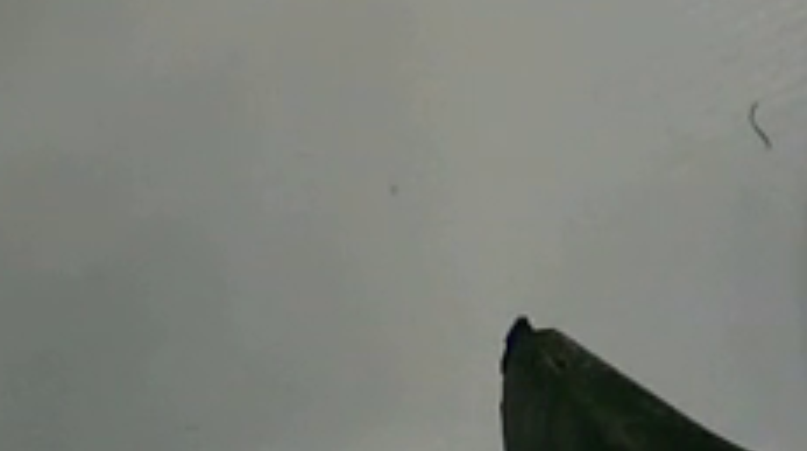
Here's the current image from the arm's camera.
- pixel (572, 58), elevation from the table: 0.0 cm
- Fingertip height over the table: 13.0 cm
